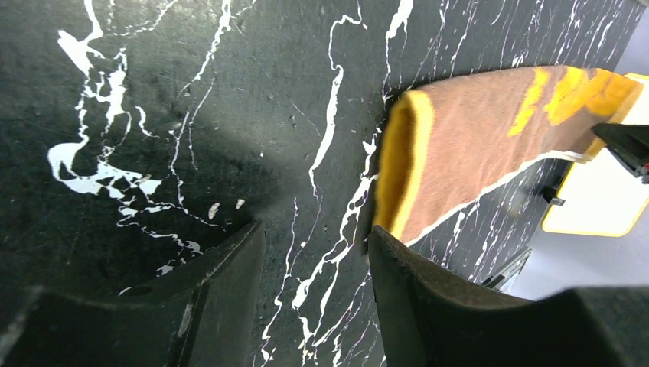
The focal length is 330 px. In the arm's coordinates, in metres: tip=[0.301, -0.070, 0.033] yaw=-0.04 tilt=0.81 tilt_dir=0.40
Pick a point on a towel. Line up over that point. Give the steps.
Towel: at (478, 124)
Spot straight below the gripper: (288, 211)
Offset right in the picture ~ 0.171 m
Offset up in the picture ~ 0.002 m
Picture right, in the arm's axes = (cos(yaw), sin(yaw)) = (cos(-0.04), sin(-0.04)) = (0.999, -0.040)
Picture up, in the arm's axes = (-sin(yaw), cos(yaw)) = (0.040, 0.999)
Move = offset right * picture right + offset up * picture up = 0.171 * (0.999, -0.040) + 0.002 * (0.040, 0.999) = (0.171, -0.005) m
Goal = tip + move = (0.301, -0.070) + (0.171, -0.005) = (0.472, -0.075) m
Length of the move = sqrt(0.171**2 + (-0.005)**2) = 0.171 m
Lined up before the move (within 0.02 m)? 0.171 >= 0.02, so no
